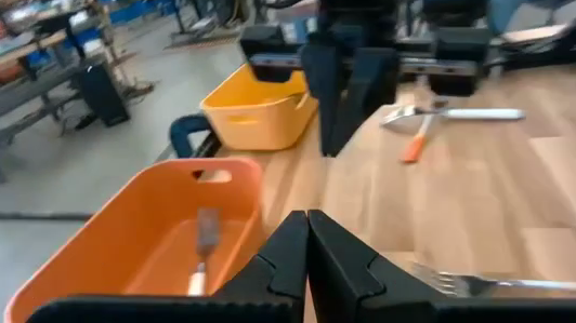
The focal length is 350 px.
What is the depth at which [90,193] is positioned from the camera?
7.504ft

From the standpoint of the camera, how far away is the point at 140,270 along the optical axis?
1.146ft

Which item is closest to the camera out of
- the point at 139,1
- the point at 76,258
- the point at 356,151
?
the point at 76,258

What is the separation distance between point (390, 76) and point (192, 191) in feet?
0.793

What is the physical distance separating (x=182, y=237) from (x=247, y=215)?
0.078 meters

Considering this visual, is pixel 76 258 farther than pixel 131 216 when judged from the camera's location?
No

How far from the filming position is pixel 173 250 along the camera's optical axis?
36.9cm

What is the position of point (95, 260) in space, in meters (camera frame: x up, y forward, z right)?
(-0.091, 0.311, -0.175)

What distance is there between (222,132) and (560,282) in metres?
0.410

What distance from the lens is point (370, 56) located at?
247 millimetres

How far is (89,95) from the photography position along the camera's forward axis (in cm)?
307.9

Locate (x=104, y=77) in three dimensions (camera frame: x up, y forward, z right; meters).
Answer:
(0.750, 3.055, -1.633)

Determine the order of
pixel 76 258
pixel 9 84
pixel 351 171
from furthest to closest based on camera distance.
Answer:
1. pixel 9 84
2. pixel 351 171
3. pixel 76 258

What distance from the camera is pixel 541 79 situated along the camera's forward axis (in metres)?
0.510

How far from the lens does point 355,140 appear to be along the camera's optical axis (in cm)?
48.2

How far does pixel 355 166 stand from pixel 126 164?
2.443 meters

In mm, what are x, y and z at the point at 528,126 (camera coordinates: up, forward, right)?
(41, 424, 287)

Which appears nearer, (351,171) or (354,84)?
(354,84)

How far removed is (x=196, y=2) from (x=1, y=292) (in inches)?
189.39

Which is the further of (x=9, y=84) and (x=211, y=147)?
(x=9, y=84)

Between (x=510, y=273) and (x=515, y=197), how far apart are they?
94 millimetres

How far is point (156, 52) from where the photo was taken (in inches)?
203.96

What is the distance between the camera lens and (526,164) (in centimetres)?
36.9
